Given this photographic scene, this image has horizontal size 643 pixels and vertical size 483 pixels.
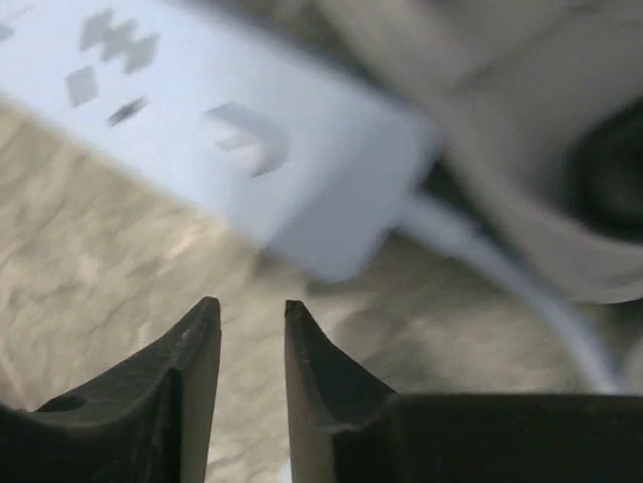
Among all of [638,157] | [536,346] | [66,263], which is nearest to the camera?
[638,157]

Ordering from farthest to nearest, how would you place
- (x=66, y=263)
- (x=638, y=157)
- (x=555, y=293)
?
(x=66, y=263)
(x=555, y=293)
(x=638, y=157)

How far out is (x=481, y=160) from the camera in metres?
0.108

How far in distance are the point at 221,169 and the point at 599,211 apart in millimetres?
81

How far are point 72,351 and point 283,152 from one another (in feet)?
0.462

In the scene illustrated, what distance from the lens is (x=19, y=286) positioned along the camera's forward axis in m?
0.192

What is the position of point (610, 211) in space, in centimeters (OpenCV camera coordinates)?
(5.7, -0.6, 10.7)

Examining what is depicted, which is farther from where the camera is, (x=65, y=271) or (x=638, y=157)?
(x=65, y=271)

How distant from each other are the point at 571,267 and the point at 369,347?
6.6 centimetres

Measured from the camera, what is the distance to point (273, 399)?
178 mm

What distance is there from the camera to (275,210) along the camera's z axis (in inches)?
4.68

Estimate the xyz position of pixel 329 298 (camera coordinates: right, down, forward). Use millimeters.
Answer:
(2, 17, 156)

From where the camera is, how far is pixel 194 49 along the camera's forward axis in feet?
0.358

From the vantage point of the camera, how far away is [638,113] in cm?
10.2

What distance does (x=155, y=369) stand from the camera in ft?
0.288

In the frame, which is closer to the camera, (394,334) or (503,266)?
(503,266)

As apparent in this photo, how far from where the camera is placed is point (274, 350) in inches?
6.67

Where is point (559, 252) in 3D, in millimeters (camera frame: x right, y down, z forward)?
(49, 2, 111)

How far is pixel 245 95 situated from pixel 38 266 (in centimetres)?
12.5

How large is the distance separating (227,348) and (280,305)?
0.029 m

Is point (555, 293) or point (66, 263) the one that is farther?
point (66, 263)

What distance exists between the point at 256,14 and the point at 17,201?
4.47 inches

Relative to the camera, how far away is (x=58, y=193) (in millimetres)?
169
